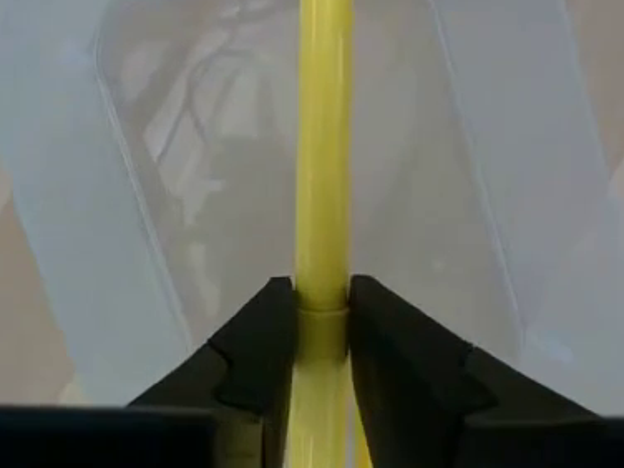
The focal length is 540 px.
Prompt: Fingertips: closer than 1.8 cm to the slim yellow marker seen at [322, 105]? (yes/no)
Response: No.

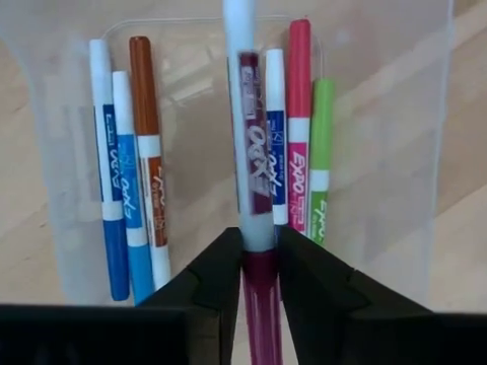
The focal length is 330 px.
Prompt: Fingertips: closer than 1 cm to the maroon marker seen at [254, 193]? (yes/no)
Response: No.

